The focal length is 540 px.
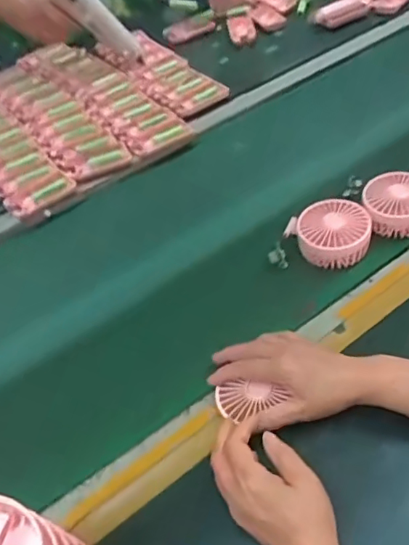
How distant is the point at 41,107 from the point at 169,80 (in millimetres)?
217

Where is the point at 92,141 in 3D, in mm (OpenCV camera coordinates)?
(-159, -185, 924)

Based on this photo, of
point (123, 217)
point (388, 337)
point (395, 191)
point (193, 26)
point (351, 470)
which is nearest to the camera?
point (351, 470)

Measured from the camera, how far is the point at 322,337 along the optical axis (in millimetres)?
575

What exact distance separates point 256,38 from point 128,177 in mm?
426

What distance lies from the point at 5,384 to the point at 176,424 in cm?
26.4

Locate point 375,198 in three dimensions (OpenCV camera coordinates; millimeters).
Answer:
(209, -86, 660)

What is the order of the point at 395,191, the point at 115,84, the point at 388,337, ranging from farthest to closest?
the point at 115,84 > the point at 395,191 > the point at 388,337

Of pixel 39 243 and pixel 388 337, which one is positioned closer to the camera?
pixel 388 337

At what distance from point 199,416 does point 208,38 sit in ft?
2.790

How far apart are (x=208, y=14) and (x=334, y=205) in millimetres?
658

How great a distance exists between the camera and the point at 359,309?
589 mm

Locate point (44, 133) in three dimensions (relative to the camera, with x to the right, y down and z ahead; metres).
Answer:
(-0.239, -0.202, 0.976)

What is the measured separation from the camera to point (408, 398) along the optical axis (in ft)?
1.501

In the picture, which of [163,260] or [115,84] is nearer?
[163,260]

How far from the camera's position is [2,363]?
70.2 centimetres

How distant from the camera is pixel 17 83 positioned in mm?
1110

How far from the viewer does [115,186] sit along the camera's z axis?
2.836 ft

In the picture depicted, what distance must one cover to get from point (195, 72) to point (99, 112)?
0.173 metres

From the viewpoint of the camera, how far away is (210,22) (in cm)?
117.4

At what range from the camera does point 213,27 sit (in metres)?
1.173

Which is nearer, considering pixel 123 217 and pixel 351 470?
pixel 351 470

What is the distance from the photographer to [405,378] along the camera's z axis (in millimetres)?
461
